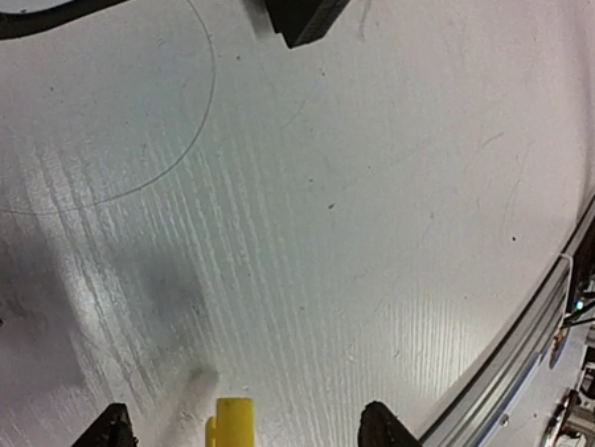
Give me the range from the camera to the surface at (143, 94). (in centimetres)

10.0cm

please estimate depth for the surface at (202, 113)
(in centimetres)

11.2cm

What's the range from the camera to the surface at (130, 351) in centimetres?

11.1cm

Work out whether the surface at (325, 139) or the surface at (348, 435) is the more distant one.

The surface at (348, 435)

